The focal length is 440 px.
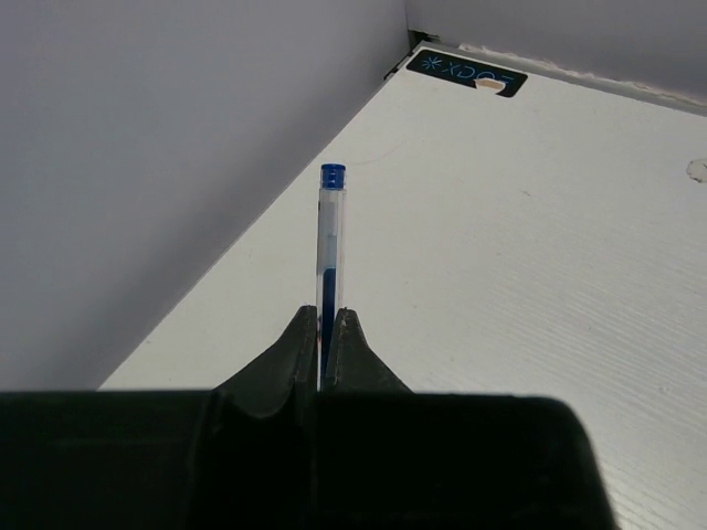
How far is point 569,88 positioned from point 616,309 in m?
0.209

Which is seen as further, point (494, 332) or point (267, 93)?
point (267, 93)

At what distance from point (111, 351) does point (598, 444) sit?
329mm

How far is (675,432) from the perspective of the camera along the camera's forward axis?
0.224 meters

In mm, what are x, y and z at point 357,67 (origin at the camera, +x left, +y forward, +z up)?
(-12, 432, 202)

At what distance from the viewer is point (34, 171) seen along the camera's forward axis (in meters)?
0.247

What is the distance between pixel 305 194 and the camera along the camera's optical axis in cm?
36.3

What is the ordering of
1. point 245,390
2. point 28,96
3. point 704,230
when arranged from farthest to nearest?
point 704,230
point 28,96
point 245,390

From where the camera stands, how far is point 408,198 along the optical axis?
0.340m

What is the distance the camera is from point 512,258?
295 mm

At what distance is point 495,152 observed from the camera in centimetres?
34.7

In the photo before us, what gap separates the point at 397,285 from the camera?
0.989 ft

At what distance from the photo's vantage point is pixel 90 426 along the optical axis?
1.28 inches

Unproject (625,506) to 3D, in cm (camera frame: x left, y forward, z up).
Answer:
(-13.9, 21.2, -11.7)

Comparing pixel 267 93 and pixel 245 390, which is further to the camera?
pixel 267 93

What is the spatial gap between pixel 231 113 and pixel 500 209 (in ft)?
0.716

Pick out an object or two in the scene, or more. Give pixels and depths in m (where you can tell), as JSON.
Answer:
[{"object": "white side wall", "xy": [167, 145], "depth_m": 0.306}, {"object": "thin blue pen", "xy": [330, 243]}, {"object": "dark label", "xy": [466, 69], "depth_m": 0.407}]

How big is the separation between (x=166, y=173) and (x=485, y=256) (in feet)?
0.775
